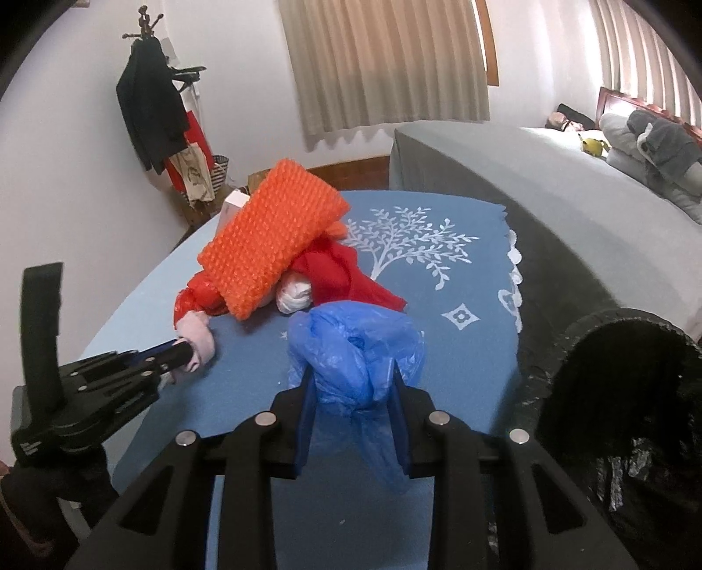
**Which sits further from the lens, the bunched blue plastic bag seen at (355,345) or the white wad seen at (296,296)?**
The white wad

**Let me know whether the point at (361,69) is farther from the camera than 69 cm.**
Yes

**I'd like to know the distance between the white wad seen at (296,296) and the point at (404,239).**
16.4 cm

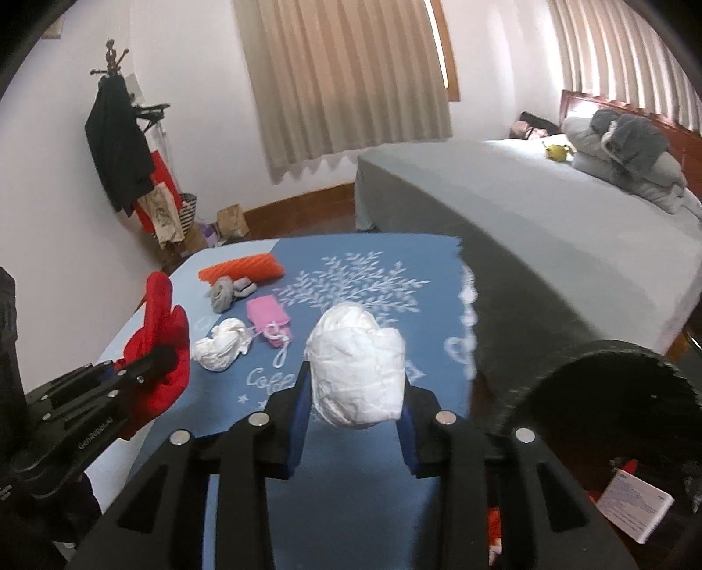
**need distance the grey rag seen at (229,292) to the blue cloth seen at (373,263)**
21.1 cm

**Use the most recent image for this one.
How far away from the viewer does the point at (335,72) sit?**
147.8 cm

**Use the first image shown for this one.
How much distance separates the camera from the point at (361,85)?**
151.9 cm

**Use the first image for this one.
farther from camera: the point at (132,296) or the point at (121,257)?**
The point at (121,257)

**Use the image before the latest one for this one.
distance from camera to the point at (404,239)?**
33.2 cm

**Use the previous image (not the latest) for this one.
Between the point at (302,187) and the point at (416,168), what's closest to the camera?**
The point at (302,187)

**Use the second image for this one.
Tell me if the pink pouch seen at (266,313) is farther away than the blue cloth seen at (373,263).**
No

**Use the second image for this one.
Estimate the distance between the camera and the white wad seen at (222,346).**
26.4 cm

